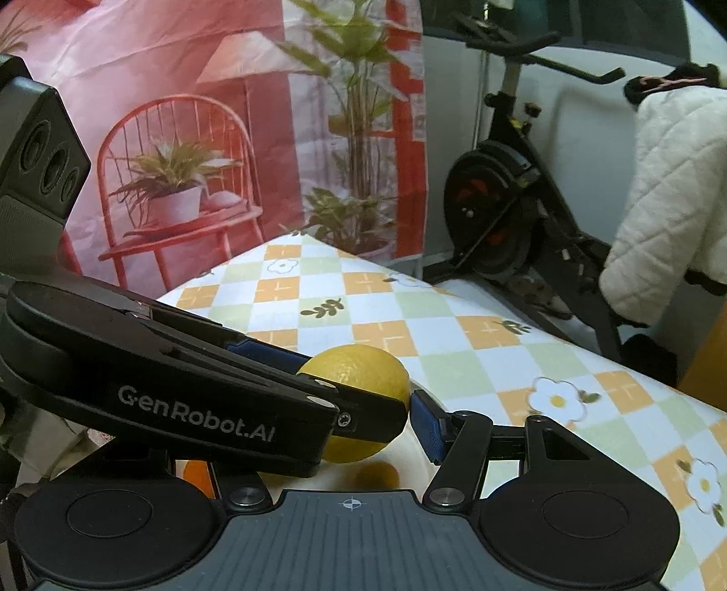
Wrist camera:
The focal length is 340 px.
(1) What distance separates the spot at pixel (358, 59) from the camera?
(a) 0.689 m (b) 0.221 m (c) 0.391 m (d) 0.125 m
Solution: a
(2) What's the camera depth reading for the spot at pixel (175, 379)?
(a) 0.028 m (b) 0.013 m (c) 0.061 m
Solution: c
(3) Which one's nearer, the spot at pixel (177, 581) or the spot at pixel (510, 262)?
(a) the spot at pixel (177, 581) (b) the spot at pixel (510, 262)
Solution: a
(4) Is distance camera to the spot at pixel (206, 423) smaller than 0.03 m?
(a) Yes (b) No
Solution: b
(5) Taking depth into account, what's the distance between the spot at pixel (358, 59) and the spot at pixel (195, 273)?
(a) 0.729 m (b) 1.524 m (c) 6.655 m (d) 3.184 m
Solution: a
